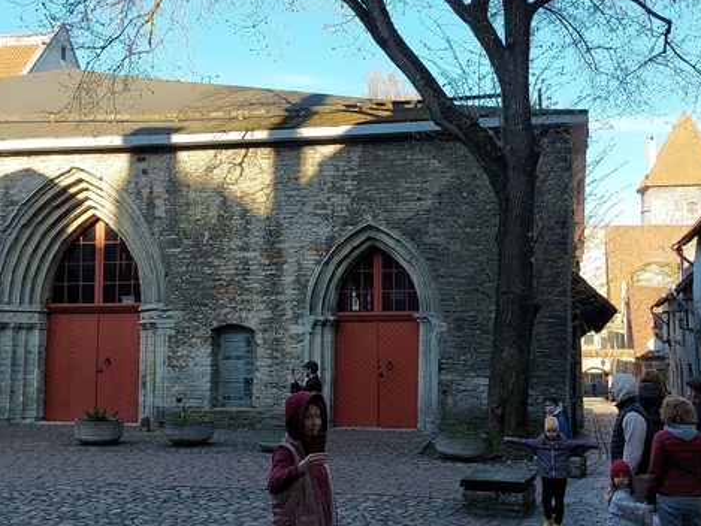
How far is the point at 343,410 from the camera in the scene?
18.4 meters

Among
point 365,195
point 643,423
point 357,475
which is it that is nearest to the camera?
point 643,423

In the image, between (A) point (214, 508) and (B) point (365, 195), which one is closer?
(A) point (214, 508)

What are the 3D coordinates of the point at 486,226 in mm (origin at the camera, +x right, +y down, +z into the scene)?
(2478, -667, 17167)

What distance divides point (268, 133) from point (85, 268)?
5312 millimetres

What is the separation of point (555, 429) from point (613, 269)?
52632mm

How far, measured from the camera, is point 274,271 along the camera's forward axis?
60.2ft

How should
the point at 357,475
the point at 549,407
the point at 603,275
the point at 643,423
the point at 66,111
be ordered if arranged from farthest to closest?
the point at 603,275, the point at 66,111, the point at 357,475, the point at 549,407, the point at 643,423

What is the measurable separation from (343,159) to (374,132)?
2.94 feet

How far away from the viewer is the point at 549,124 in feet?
56.2

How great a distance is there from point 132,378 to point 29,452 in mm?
4576

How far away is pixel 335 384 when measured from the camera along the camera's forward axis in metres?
18.5

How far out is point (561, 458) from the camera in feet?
27.7

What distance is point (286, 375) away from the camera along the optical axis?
713 inches

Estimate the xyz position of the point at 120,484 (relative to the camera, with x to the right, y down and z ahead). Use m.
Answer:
(-2.76, 2.66, 11.42)

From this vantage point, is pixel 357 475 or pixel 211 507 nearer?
pixel 211 507

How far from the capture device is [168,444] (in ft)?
53.4

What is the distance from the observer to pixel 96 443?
16.0 metres

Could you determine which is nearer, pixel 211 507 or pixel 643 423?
pixel 643 423

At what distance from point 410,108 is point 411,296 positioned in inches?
149

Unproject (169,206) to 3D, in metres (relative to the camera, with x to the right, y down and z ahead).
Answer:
(-3.60, -1.12, 18.99)

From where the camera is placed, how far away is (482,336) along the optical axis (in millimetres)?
17095

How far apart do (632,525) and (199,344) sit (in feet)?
45.2
